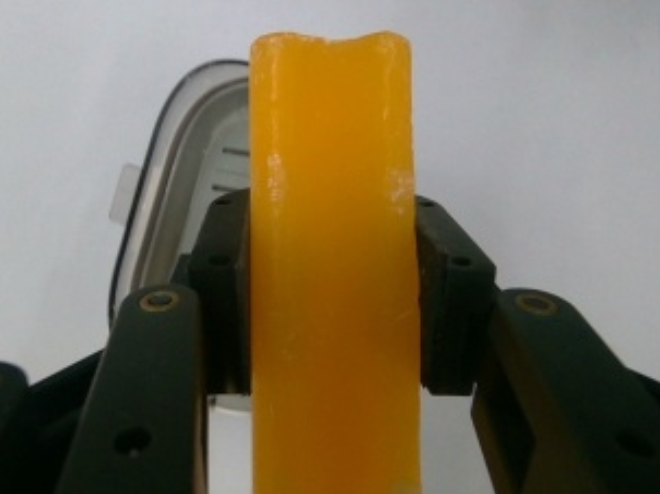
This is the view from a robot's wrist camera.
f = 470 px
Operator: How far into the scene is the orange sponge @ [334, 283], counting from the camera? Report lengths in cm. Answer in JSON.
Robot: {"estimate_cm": 8.9}
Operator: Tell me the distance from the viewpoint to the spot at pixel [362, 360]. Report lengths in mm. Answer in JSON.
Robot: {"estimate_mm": 89}
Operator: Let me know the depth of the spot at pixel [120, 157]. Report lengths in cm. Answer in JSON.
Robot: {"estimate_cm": 21.8}
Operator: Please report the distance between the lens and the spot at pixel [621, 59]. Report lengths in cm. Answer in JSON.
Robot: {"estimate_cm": 24.3}
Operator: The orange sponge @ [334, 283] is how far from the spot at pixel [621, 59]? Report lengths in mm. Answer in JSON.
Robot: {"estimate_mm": 232}
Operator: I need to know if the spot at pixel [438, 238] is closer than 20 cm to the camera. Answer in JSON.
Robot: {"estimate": true}
